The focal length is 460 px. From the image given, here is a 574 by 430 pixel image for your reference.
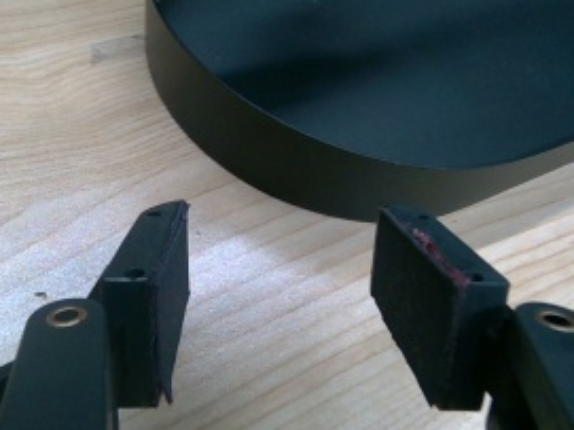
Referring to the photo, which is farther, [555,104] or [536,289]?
[555,104]

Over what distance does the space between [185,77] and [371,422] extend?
0.10 meters

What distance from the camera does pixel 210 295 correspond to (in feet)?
0.40

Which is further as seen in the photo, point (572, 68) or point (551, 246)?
point (572, 68)

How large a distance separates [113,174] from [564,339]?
11.4 cm

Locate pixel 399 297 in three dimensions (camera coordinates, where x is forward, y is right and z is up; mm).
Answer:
(93, 22, -16)

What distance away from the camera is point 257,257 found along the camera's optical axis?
131 mm

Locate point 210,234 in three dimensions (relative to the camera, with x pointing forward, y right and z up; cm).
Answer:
(13.0, -2.2, -0.5)

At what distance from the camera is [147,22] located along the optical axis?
0.471 ft

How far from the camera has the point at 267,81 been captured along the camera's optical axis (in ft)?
0.54

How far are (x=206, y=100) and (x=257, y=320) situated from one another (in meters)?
0.06

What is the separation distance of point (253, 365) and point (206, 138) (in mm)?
68

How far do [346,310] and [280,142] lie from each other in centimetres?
5.0

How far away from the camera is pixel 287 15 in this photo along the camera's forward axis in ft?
0.61

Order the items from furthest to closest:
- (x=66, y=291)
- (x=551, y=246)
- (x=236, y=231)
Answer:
1. (x=551, y=246)
2. (x=236, y=231)
3. (x=66, y=291)

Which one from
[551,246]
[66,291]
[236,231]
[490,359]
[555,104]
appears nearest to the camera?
[490,359]

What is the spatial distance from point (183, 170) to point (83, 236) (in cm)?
3.6

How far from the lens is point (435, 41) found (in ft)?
0.67

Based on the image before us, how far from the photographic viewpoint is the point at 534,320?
0.07m

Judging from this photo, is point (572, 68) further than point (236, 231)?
Yes

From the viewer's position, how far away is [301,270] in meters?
0.13

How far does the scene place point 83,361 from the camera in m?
0.06

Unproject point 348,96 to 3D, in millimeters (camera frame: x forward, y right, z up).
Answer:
(171, 22, 43)
